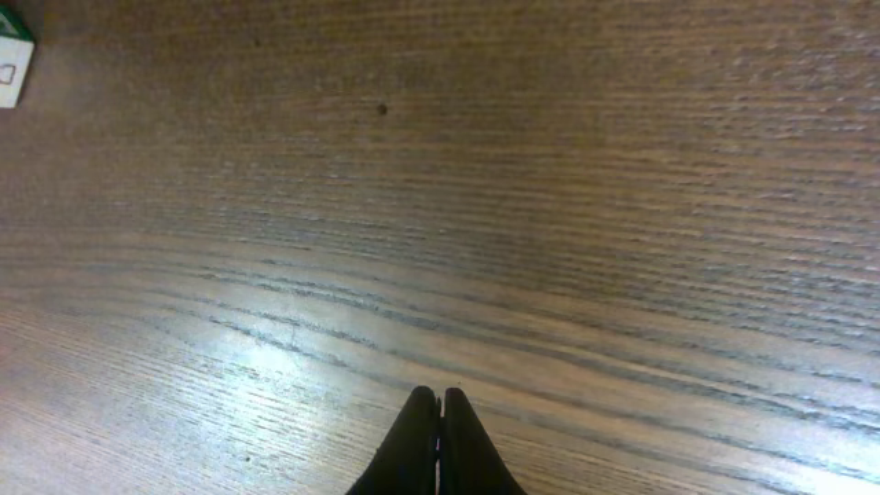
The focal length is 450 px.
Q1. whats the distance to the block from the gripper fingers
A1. approximately 20.1 cm

